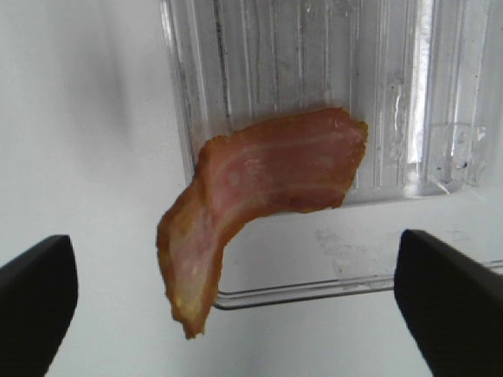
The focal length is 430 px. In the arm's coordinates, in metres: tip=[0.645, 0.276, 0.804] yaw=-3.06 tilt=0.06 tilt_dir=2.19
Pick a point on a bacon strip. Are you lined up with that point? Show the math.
Bacon strip: pixel (254, 187)
Going straight down, the gripper lands at: (228, 170)
Error right in the image ≈ 0.012 m
Error up in the image ≈ -0.012 m
Image right, in the arm's axes = (cos(yaw), sin(yaw)) = (cos(-3.06), sin(-3.06)) = (-0.997, -0.082)
Image up, in the arm's axes = (-sin(yaw), cos(yaw)) = (0.082, -0.997)
Move = error right × image right + error up × image up = 0.012 × (-0.997, -0.082) + (-0.012) × (0.082, -0.997) = (-0.013, 0.011) m
Goal = tip + move = (0.645, 0.276) + (-0.013, 0.011) = (0.632, 0.287) m
Distance to move = √((-0.013)² + 0.011²) = 0.017 m
Lined up (within 0.02 m)? 0.017 < 0.02, so yes
